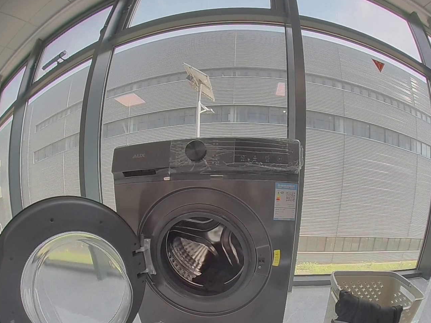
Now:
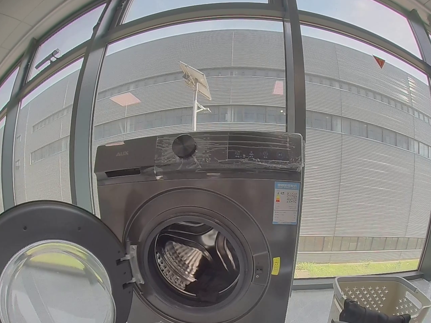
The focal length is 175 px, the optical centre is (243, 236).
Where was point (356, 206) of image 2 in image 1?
[354, 206]
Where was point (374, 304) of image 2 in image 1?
[369, 297]
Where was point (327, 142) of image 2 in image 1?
[326, 144]
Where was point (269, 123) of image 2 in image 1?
[272, 123]
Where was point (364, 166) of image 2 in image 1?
[362, 168]
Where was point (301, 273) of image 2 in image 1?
[303, 271]
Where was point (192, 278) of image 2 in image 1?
[198, 272]
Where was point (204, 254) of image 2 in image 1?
[209, 249]
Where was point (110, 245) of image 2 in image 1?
[127, 238]
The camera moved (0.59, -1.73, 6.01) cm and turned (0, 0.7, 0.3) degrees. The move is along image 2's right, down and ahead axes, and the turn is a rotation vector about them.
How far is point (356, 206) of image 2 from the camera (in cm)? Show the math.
Same point in image 1: (354, 206)
Lens distortion: too large to triangulate
Depth ≈ 106.8 cm
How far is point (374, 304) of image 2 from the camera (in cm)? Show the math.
Same point in image 1: (369, 297)
Lens distortion: too large to triangulate
Depth ≈ 68.4 cm
